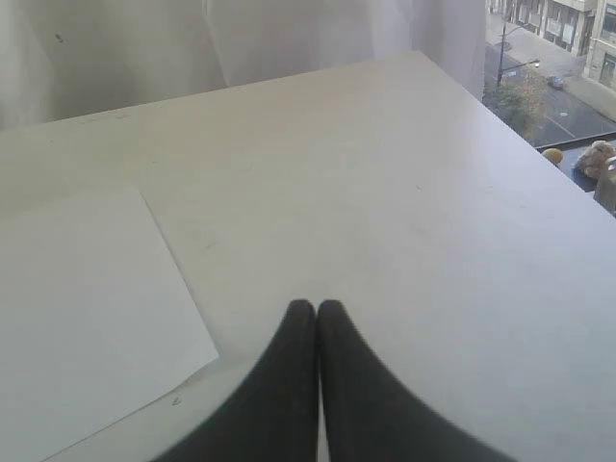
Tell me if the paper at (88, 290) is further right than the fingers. no
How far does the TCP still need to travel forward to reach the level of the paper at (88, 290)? 23.1 cm
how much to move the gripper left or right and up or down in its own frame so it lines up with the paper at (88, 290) 17.0 cm left / 11.6 cm down
